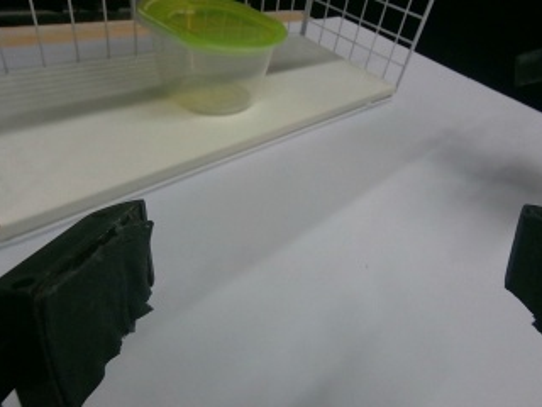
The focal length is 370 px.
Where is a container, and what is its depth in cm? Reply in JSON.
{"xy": [214, 87], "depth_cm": 27.2}
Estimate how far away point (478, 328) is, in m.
0.212
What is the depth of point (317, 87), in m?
0.374
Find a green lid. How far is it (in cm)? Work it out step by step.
Position in the image: (221, 26)
Endpoints: (151, 26), (283, 26)
Apparent size = 283 - 151 = 132 px
Physical size ≈ 10.2 cm
Distance from the camera = focal length * physical size / apparent size = 370 * 10.2 / 132 = 28.6 cm
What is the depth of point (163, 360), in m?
0.162
